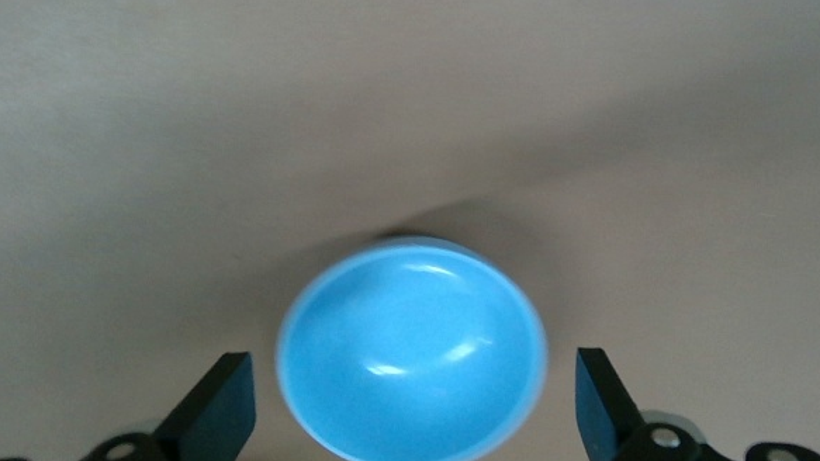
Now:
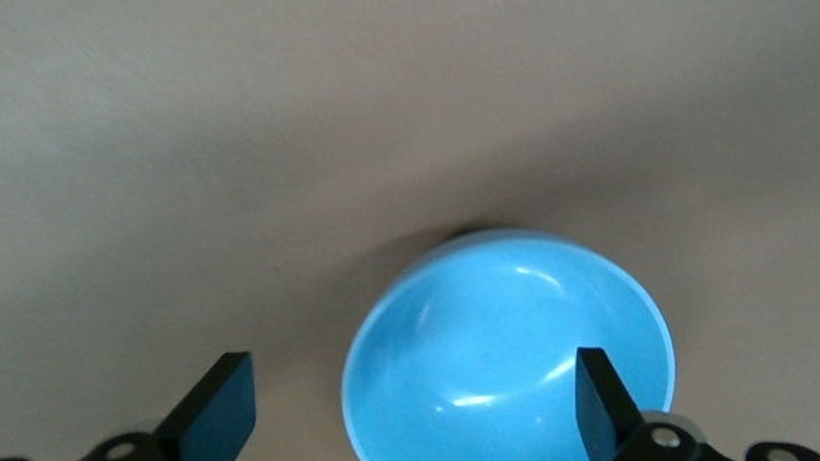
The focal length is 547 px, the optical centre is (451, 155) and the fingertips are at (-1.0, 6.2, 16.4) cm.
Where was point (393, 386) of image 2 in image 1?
[323, 355]
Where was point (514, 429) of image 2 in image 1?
[424, 398]
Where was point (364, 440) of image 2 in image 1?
[297, 398]
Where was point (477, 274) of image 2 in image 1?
[399, 268]
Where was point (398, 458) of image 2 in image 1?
[327, 415]
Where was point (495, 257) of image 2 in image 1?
[413, 257]
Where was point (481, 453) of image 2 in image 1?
[399, 416]
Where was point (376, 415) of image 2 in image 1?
[307, 378]
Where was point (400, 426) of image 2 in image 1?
[328, 388]
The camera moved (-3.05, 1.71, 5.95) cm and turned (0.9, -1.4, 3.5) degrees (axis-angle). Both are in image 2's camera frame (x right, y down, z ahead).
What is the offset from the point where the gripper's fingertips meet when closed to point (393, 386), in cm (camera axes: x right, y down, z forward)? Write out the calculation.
Match in image 1: (323, 355)
Lens distortion: small
Without the rotation = (323, 355) rotated by (-0.9, 1.4, -3.5) degrees = (349, 371)
Disparity in x = 349 - 393 = -44 px
Pixels from centre = 349 - 451 = -102 px
Depth = (focal length · move right - pixels from centre · move ahead) / disparity = (547 · (-3.05) - (-102) · 5.95) / (-44) = (-1668.35 - (-606.9)) / (-44) = -1061.45 / (-44) = 24.1 cm
Right of the camera = (x - centre x) · depth / focal length = (393 - 451) · 24.1 / 547 = -2.6 cm
Down from the camera = (y - centre y) · depth / focal length = (386 - 155) · 24.1 / 547 = 10.2 cm
From the fingertips = (right, down, depth) - fingertips = (-2.6, 10.2, 24.1) - (-1.0, 6.2, 16.4) = (-1.6, 4.0, 7.7) cm
Would the fingertips close on that exact spot? no
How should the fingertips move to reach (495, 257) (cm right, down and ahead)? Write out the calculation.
Match in image 1: (413, 257)
Lens distortion: small
Without the rotation = (413, 257) rotated by (-0.9, 1.4, -3.5) degrees = (433, 268)
Disparity in x = 433 - 495 = -62 px
Pixels from centre = 433 - 451 = -18 px
Depth = (focal length · move right - pixels from centre · move ahead) / disparity = (547 · (-3.05) - (-18) · 5.95) / (-62) = (-1668.35 - (-107.1)) / (-62) = -1561.25 / (-62) = 25.2 cm
Right of the camera = (x - centre x) · depth / focal length = (495 - 451) · 25.2 / 547 = 2.0 cm
Down from the camera = (y - centre y) · depth / focal length = (257 - 155) · 25.2 / 547 = 4.7 cm
From the fingertips = (right, down, depth) - fingertips = (2.0, 4.7, 25.2) - (-1.0, 6.2, 16.4) = (3.0, -1.5, 8.8) cm
Would the fingertips close on that exact spot? no
